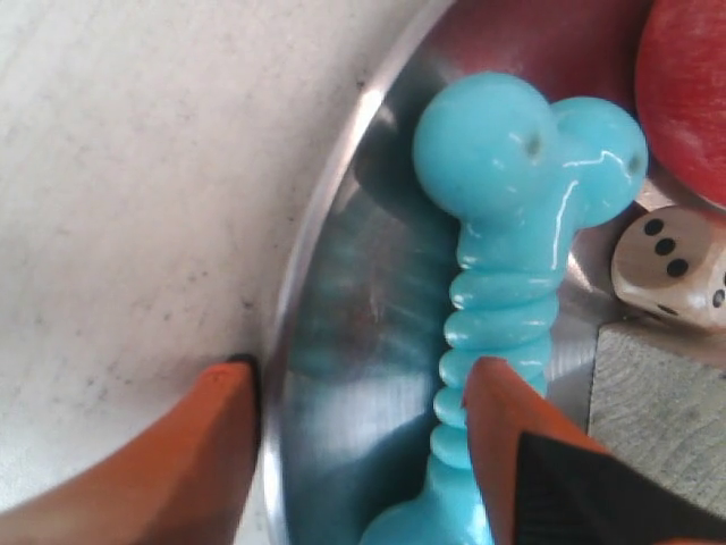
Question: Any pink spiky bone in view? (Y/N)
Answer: N.

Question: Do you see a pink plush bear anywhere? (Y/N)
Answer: N.

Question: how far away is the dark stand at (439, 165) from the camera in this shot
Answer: No dark stand in this image.

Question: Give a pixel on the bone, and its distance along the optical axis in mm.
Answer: (499, 261), 116 millimeters

